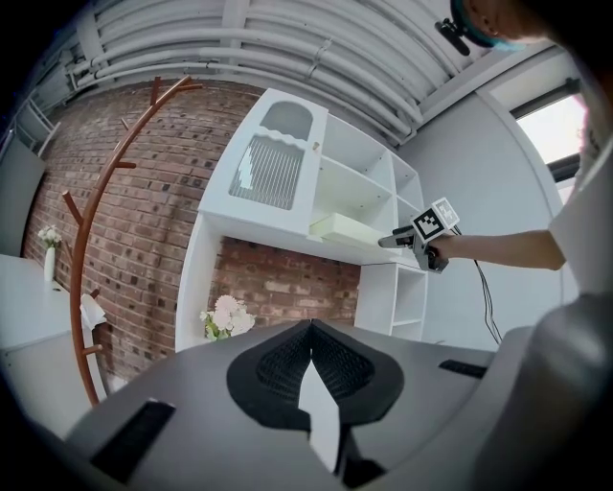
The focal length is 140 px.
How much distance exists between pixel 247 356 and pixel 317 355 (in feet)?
0.196

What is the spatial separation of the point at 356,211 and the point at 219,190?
2.317 feet

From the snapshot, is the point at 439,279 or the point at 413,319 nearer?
the point at 413,319

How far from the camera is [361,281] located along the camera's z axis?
71.7cm

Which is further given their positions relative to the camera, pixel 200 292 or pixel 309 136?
pixel 309 136

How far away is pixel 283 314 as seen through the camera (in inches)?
25.38

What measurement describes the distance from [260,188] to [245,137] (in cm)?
19.4

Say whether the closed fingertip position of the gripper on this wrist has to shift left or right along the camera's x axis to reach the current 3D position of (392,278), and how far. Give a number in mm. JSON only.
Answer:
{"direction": "right", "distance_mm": 337}

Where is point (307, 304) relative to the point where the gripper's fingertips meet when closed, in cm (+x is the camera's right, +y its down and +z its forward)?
(-1.2, 23.8, 58.7)

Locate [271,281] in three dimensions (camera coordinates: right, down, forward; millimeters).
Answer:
(-173, 162, 649)

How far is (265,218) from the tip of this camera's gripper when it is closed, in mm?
306

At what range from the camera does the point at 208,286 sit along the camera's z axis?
0.457m

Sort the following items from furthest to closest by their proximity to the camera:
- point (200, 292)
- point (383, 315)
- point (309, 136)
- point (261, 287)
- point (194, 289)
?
1. point (261, 287)
2. point (383, 315)
3. point (309, 136)
4. point (200, 292)
5. point (194, 289)

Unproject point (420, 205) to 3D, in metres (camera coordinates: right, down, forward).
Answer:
(0.656, -0.241, 0.717)

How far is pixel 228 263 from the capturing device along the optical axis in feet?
1.932

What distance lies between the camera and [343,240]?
15.96 inches

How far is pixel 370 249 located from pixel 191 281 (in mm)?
522

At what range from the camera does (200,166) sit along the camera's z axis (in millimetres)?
595

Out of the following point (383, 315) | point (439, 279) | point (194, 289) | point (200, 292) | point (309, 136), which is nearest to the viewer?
point (194, 289)

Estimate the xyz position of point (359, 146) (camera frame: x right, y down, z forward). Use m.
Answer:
(0.281, -0.555, 0.685)

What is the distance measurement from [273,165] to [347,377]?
48.1 cm

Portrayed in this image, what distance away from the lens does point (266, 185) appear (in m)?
0.383

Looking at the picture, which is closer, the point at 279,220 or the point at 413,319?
the point at 279,220

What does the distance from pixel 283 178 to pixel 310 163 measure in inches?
4.60

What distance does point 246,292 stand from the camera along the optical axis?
601 millimetres

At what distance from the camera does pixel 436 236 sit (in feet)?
0.794

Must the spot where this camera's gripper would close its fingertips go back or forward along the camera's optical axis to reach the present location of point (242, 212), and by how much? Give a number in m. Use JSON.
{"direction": "forward", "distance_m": 0.233}
